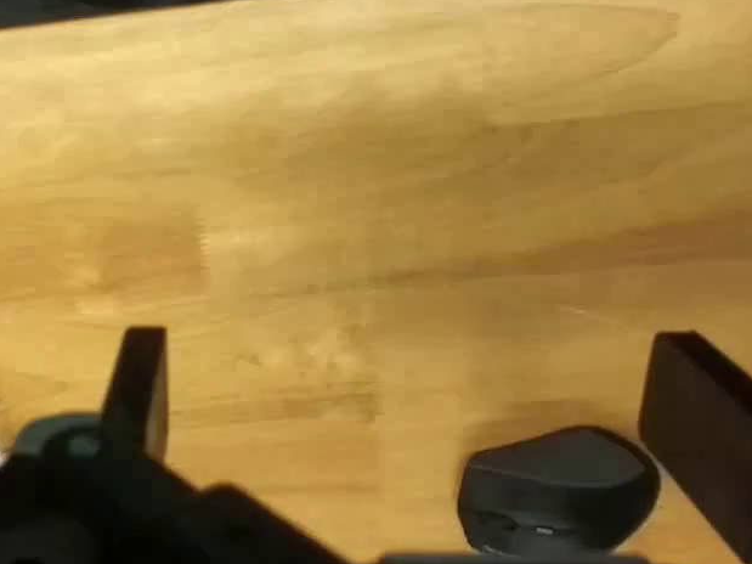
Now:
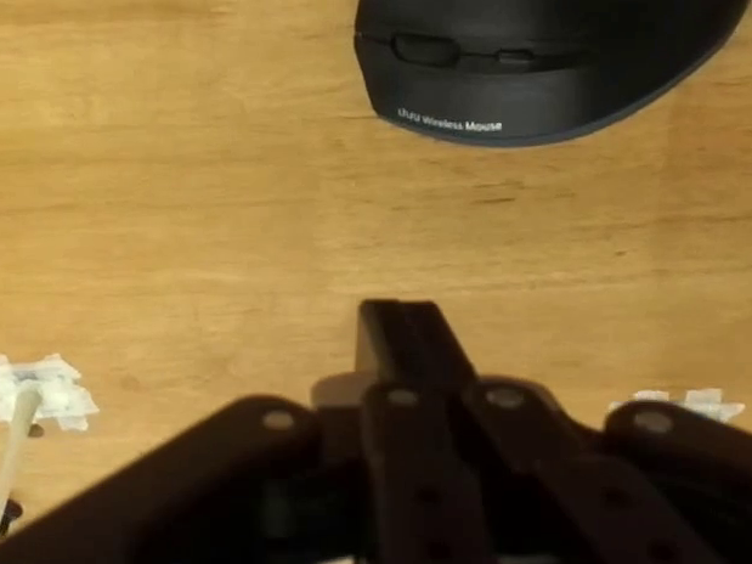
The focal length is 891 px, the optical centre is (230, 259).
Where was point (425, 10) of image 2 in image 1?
[496, 502]
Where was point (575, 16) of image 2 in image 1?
[571, 509]
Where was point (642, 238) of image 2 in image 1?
out of view
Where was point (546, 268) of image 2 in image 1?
out of view
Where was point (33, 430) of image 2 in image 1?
out of view
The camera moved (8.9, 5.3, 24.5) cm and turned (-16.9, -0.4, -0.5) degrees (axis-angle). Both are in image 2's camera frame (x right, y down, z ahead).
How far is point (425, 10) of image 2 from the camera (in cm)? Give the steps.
Same point in image 1: (496, 502)
Lens distortion: small
With the camera's turn undone = (496, 502) rotated by (16.9, 0.4, 0.5) degrees = (492, 236)
Parallax in y = 236 - 10 = 226 px
Pixels from centre = 236 - 259 = -23 px
Depth = (focal length * move down - pixels from centre * move ahead) / parallax = (891 * 5.3 - (-23) * 24.5) / 226 = (4722.3 - (-563.5)) / 226 = 5285.8 / 226 = 23.4 cm
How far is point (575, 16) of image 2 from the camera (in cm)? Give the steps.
Same point in image 1: (571, 509)
Lens distortion: small
With the camera's turn undone = (571, 509) rotated by (16.9, 0.4, 0.5) degrees = (564, 243)
Parallax in y = 243 - 16 = 227 px
Pixels from centre = 243 - 259 = -16 px
Depth = (focal length * move down - pixels from centre * move ahead) / parallax = (891 * 5.3 - (-16) * 24.5) / 227 = (4722.3 - (-392)) / 227 = 5114.3 / 227 = 22.5 cm
